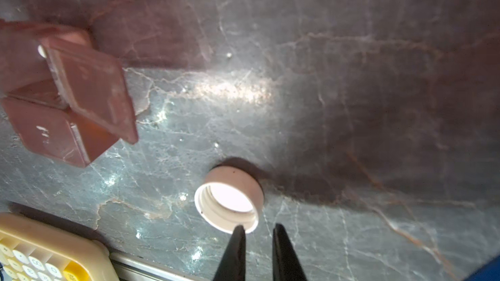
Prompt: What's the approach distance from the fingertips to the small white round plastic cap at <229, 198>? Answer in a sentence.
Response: Measured along the approach axis, the fingertips are short of the small white round plastic cap at <229, 198> by 2.1 cm.

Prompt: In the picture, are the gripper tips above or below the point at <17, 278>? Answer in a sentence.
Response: In the picture, the gripper tips are above the point at <17, 278>.

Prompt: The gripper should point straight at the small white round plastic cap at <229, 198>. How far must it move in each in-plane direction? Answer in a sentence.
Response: The in-plane displacement between the gripper axis and the small white round plastic cap at <229, 198> amounts to 1.2 cm to the left and 0.1 cm up.

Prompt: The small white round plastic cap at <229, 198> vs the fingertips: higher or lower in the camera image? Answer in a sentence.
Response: In the camera image, the small white round plastic cap at <229, 198> appears higher than the fingertips.

